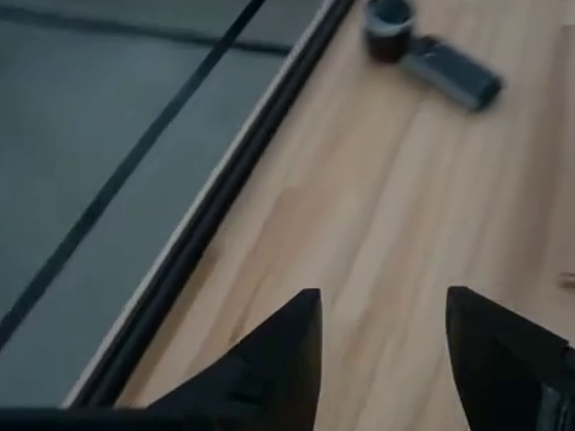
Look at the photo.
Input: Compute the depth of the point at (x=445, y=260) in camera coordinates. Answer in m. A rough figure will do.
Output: 0.36 meters
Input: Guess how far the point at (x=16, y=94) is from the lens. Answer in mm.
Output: 2173 millimeters
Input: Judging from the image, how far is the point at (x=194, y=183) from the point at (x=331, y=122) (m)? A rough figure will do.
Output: 1.18 meters
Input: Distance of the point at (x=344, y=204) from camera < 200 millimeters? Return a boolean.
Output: false
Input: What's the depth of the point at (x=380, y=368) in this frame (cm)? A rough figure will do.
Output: 33 centimeters
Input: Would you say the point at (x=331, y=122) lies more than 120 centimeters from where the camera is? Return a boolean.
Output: false
